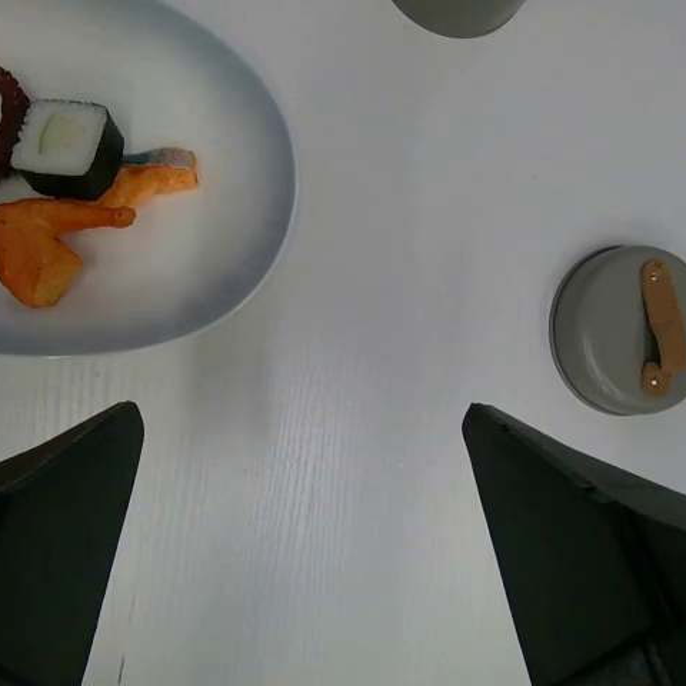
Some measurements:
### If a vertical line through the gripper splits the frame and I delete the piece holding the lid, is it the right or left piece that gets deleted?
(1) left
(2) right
(2) right

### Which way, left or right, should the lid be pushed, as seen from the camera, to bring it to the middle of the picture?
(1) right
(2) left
(2) left

